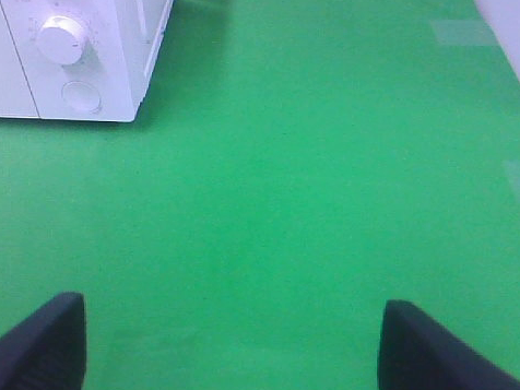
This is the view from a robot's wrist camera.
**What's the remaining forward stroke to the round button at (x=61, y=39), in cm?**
Depth-wise, along the approach, the round button at (x=61, y=39) lies in front of the fingers by 35.5 cm.

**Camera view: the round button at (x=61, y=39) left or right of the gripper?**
The round button at (x=61, y=39) is positioned to the gripper's left.

